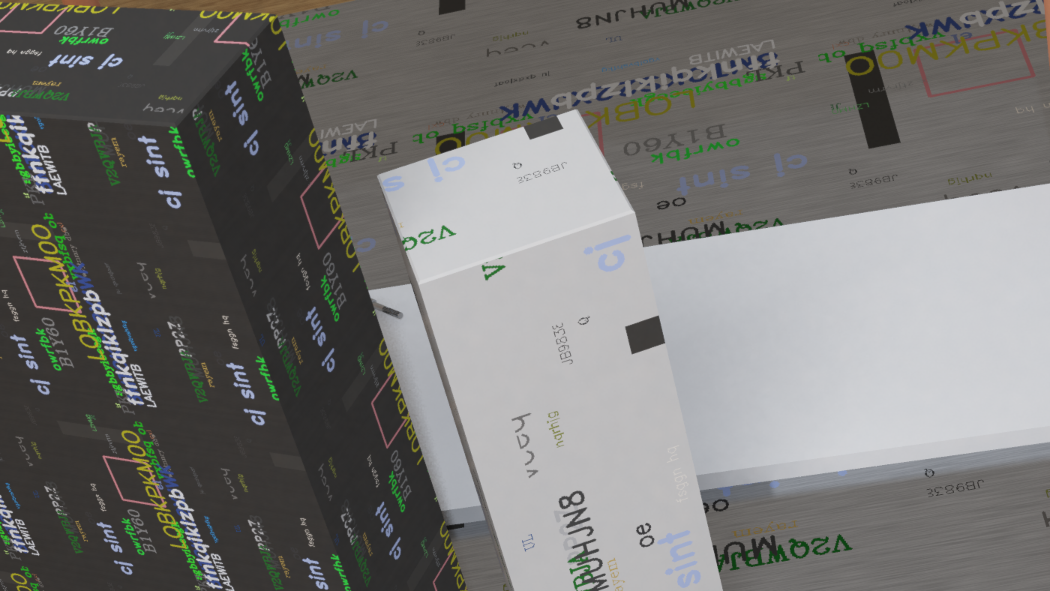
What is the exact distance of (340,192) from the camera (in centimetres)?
107.7

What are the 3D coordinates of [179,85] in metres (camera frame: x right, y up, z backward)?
(-0.093, 0.057, -0.589)

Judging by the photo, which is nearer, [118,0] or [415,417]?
[415,417]

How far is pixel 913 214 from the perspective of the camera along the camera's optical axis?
3.109 ft

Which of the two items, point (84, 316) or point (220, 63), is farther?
point (84, 316)

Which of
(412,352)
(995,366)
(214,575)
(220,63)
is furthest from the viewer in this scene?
(412,352)

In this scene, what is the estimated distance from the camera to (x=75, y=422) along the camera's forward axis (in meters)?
0.681

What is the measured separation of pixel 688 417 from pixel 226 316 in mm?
302

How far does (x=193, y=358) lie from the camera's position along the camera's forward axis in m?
0.634

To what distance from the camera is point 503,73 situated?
3.713ft

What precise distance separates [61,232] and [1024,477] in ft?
1.262

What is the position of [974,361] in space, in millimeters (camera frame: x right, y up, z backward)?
(178, -26, -863)

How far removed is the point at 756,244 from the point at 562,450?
25.8cm

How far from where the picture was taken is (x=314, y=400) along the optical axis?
0.648 m

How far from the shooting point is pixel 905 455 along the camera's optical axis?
2.745 feet

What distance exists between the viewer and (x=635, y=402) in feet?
2.362

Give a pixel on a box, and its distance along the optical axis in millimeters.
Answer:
(554, 361), 702 millimeters

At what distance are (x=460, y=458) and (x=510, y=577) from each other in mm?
141
